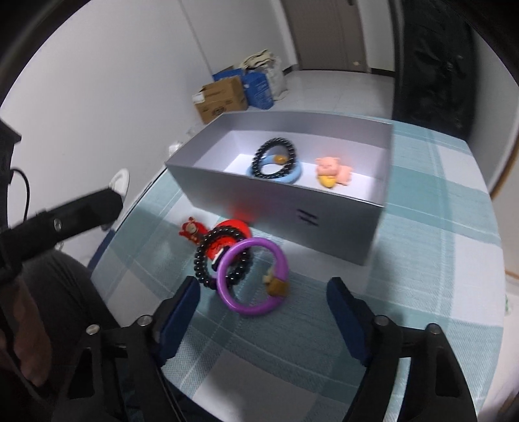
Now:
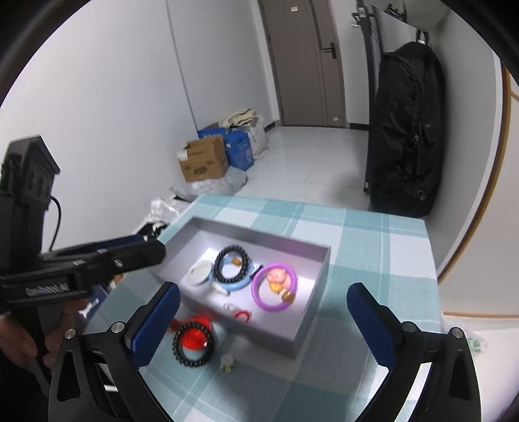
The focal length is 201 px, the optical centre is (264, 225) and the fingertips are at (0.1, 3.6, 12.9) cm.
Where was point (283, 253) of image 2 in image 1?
[336, 140]
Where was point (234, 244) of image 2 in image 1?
[276, 137]
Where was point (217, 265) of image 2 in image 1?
[257, 163]
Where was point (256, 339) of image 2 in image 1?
[317, 232]
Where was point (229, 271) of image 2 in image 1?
[271, 170]
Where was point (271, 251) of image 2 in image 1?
[322, 140]
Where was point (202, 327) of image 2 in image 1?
[237, 233]
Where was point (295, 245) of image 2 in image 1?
[352, 123]
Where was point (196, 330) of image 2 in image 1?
[228, 238]
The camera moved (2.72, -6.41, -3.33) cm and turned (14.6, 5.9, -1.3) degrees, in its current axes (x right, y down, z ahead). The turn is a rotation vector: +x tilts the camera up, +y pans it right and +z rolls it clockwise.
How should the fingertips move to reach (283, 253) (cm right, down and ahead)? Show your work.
Same point in image 1: (336, 140)
Lens distortion: too large to triangulate
Depth by eye: about 21.7 cm
Right of the camera = (x - centre x) * depth / focal length = (283 - 264) * 21.7 / 201 = 2.1 cm
Down from the camera = (y - centre y) * depth / focal length = (253 - 225) * 21.7 / 201 = 3.0 cm
From the fingertips = (right, down, depth) - fingertips = (2.1, 3.0, 21.7) - (0.1, 3.6, 12.9) = (2.0, -0.6, 8.8) cm
Between the fingers? no
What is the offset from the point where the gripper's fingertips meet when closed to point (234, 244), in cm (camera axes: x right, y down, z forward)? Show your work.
Same point in image 1: (276, 137)
Lens distortion: too large to triangulate
Depth by eye: about 25.3 cm
Right of the camera = (x - centre x) * depth / focal length = (234 - 264) * 25.3 / 201 = -3.8 cm
Down from the camera = (y - centre y) * depth / focal length = (244 - 225) * 25.3 / 201 = 2.4 cm
From the fingertips = (right, down, depth) - fingertips = (-3.8, 2.4, 25.3) - (0.1, 3.6, 12.9) = (-3.9, -1.2, 12.4) cm
Between the fingers? no
